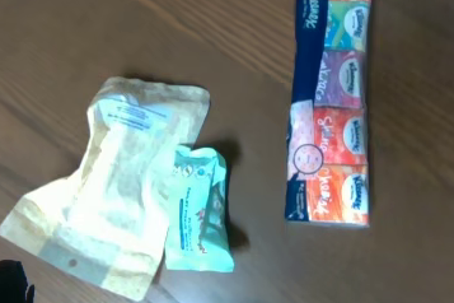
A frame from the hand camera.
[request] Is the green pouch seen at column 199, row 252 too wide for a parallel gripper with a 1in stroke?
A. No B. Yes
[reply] B
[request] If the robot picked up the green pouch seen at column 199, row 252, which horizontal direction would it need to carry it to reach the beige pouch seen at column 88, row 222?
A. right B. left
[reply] B
